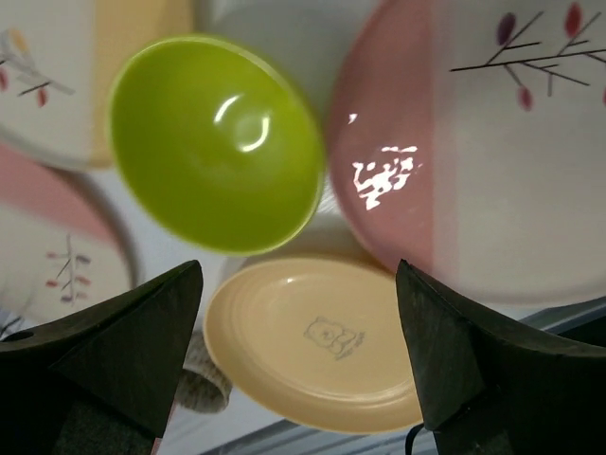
### To grasp the yellow-green bowl located at (218, 144), what opening width is needed?
109 millimetres

### Estimate the true distance between the plate located at (304, 331) and the yellow-green bowl located at (218, 144).
170 millimetres

### Between the yellow-green bowl located at (218, 144) and the plate located at (304, 331), which is at greater depth?
The plate

